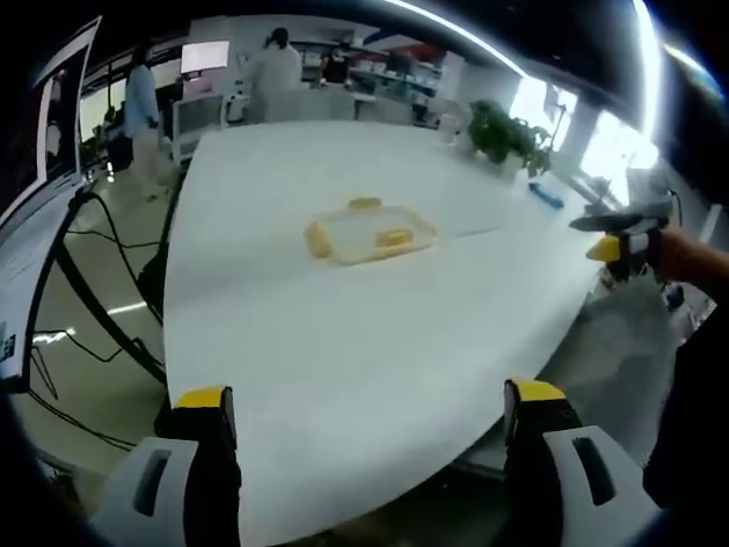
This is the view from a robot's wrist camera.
Question: Distance, pixel (371, 154) to the white table at (340, 354)? Answer in centimeters. Digits only.
Answer: 64.3

Question: How far into the scene is the white table at (340, 354), counting from the camera? Answer in centimeters. Digits only.
Answer: 23.9

Question: What's the camera's distance to pixel (414, 449)? Answer in centimeters. Digits only.
Answer: 17.6

Question: Tell me which of pixel (301, 175) and pixel (371, 154) is more distant from the lens.
Answer: pixel (371, 154)

Question: Measure the straight-line distance from pixel (321, 96) to pixel (482, 86). Answer in centimeters. Digits only.
Answer: 548.7

Question: What's the depth of pixel (321, 96) in this frame? Answer in centimeters. Digits only.
Answer: 93.9

